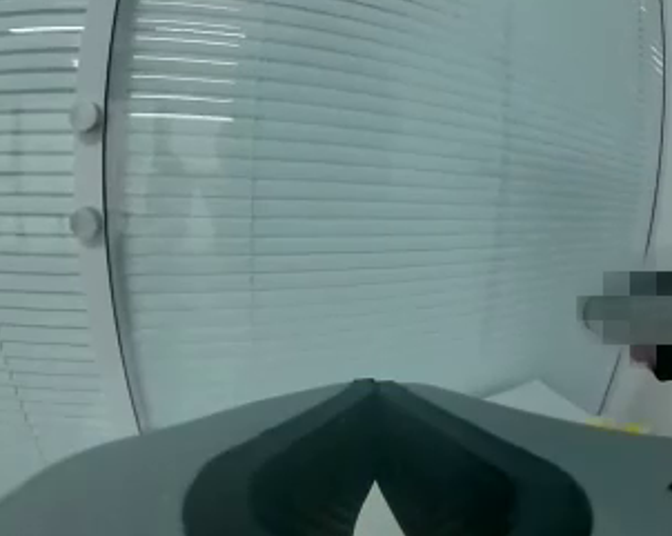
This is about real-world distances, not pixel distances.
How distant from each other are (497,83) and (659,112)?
0.577 metres

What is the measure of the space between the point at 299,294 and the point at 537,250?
415 millimetres

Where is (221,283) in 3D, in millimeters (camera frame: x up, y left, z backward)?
(-20, 138, -402)

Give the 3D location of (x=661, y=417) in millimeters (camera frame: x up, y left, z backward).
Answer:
(-440, -847, -639)

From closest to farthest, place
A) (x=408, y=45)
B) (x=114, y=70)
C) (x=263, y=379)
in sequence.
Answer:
(x=114, y=70) → (x=408, y=45) → (x=263, y=379)

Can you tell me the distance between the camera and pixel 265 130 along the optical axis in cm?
36.0

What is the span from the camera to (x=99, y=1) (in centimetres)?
24.6

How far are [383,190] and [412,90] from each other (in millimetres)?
139

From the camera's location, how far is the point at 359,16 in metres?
0.339

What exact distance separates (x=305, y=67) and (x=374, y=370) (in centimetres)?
42.7

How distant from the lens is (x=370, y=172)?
0.408 metres

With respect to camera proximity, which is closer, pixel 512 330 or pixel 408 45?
pixel 408 45

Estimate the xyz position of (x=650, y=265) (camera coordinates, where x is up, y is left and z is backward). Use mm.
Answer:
(-22, -798, -650)

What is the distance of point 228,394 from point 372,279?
0.254 m

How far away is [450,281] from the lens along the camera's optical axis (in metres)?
0.492

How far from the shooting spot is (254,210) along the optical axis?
15.18 inches

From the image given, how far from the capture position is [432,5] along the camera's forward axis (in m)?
0.353

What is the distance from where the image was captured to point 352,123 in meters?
0.382

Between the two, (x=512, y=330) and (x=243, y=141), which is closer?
(x=243, y=141)

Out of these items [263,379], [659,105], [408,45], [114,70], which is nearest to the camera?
[114,70]

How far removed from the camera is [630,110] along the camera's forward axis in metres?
0.510

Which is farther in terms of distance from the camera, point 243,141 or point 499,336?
point 499,336

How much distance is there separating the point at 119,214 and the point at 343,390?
1.156 feet
